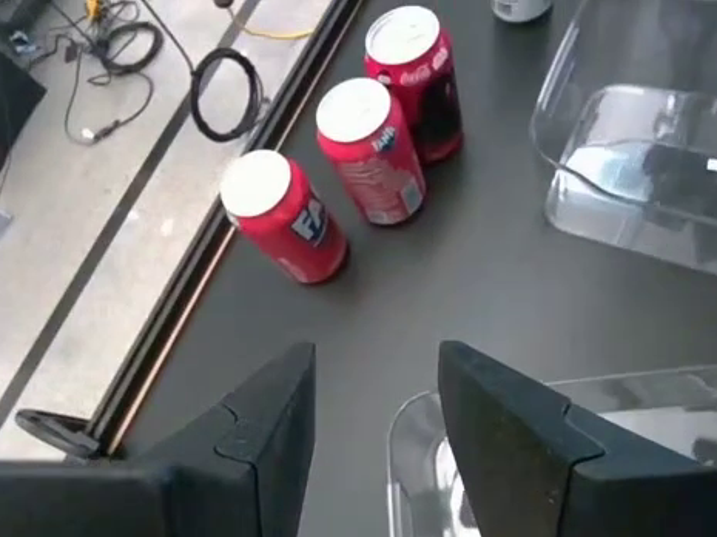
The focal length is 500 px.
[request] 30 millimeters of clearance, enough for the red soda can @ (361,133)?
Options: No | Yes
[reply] No
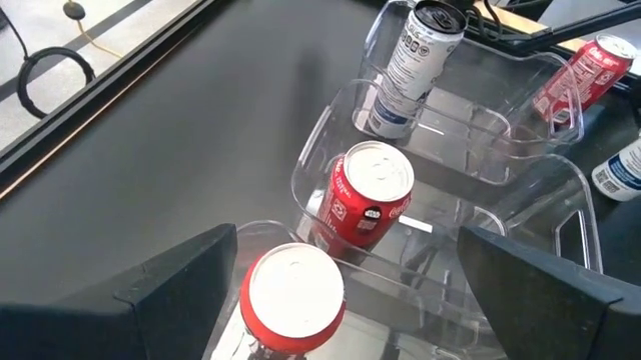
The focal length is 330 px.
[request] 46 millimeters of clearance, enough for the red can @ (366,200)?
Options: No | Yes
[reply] No
